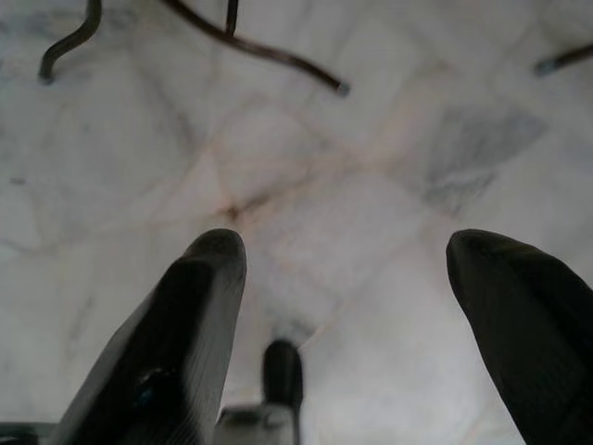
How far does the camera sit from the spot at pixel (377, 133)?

Approximately 73.5cm.

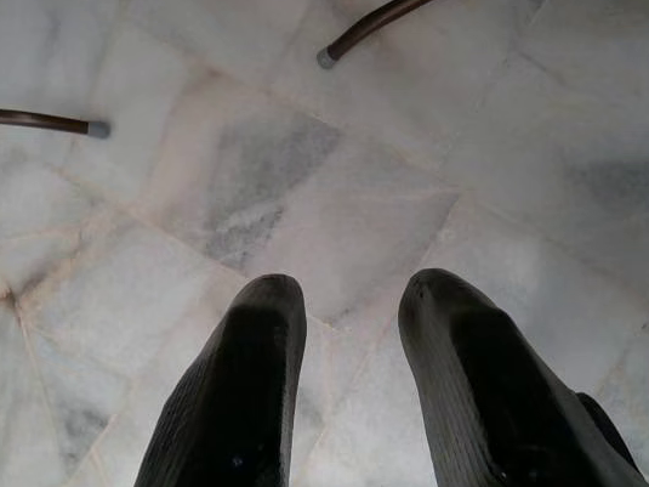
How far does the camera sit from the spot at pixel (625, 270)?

Approximately 62.1cm.

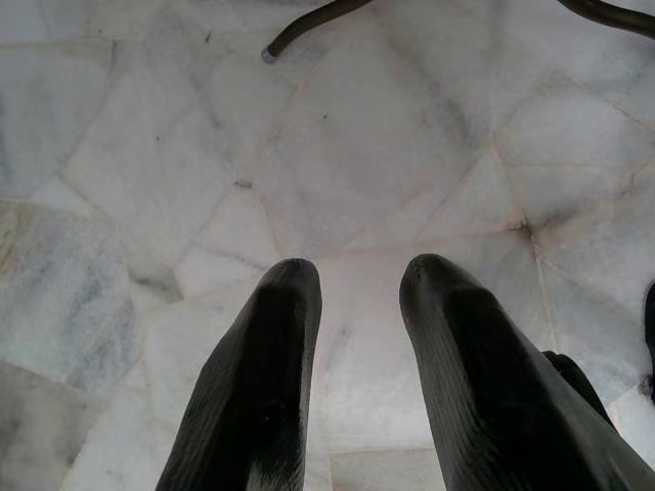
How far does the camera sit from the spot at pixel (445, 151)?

Approximately 67.2cm.

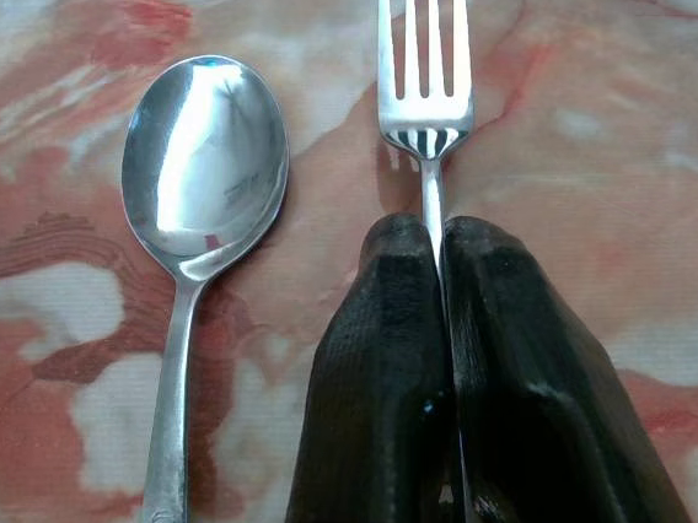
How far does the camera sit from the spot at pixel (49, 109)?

Approximately 15.4cm.

